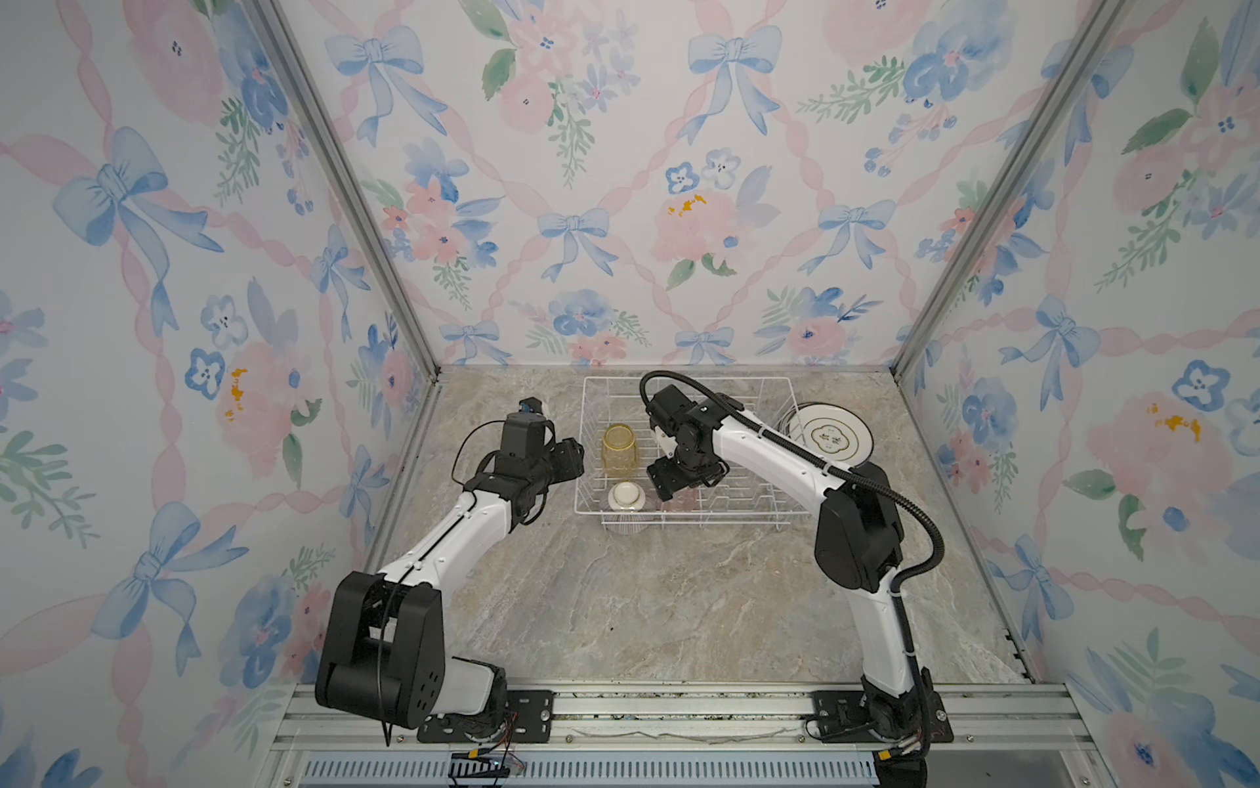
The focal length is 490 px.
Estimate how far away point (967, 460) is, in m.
1.02
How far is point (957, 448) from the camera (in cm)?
105.2
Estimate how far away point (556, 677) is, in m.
0.80
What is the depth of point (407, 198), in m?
0.93
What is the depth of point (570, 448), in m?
0.80
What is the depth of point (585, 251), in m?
1.02
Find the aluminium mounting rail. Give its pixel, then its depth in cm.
(1033, 720), 76.9 cm
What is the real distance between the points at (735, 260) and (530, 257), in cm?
43.4
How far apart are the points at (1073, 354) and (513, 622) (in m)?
1.01
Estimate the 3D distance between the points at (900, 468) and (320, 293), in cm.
117.2
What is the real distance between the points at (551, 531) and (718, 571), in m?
0.33
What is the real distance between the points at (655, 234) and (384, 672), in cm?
86.2
